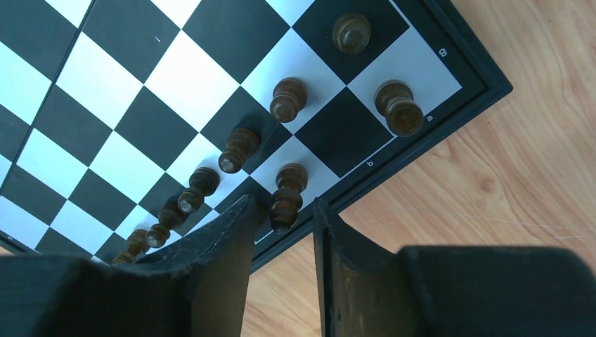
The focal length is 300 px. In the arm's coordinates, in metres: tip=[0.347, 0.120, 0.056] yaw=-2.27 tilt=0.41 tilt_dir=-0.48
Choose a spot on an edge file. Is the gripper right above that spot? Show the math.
Edge file: pixel (287, 193)
Spot straight below the gripper: (282, 203)
Offset right in the image ≈ 0.004 m
Offset up in the image ≈ 0.008 m
Image right, in the arm's axes = (cos(yaw), sin(yaw)) = (cos(-2.27), sin(-2.27)) = (-0.644, -0.765)
Image up, in the arm's axes = (-sin(yaw), cos(yaw)) = (0.765, -0.644)
Move = offset right · image right + offset up · image up = 0.004 · (-0.644, -0.765) + 0.008 · (0.765, -0.644) = (0.004, -0.008) m
New position = tip + move = (0.347, 0.120) + (0.004, -0.008) = (0.351, 0.112) m
Length of the move = √(0.004² + (-0.008)²) = 0.009 m
Lined up (within 0.02 m)? 0.009 < 0.02, so yes
